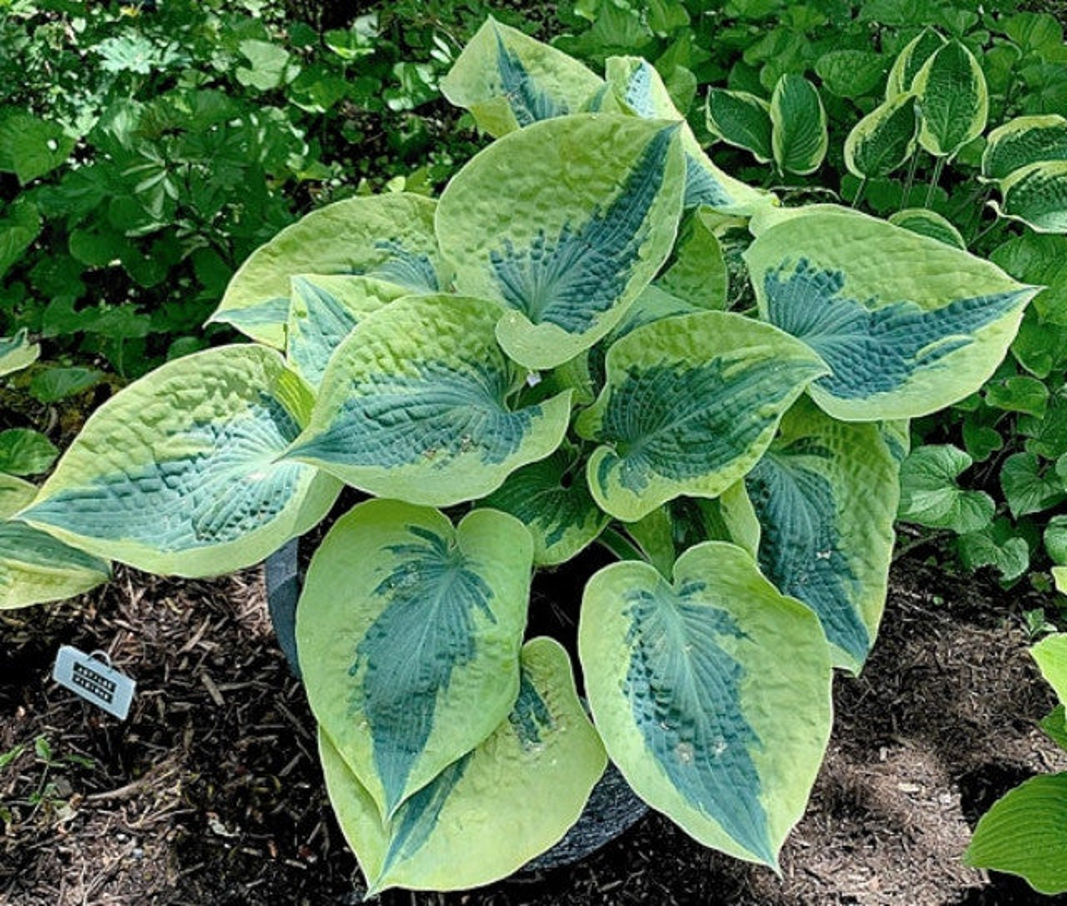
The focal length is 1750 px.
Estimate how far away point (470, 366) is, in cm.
120.3
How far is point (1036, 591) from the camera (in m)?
1.694
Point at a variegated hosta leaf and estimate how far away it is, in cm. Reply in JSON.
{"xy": [709, 694], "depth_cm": 114.8}
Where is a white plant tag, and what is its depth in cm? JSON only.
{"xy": [94, 679], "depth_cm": 147.7}
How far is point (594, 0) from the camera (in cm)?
180.7
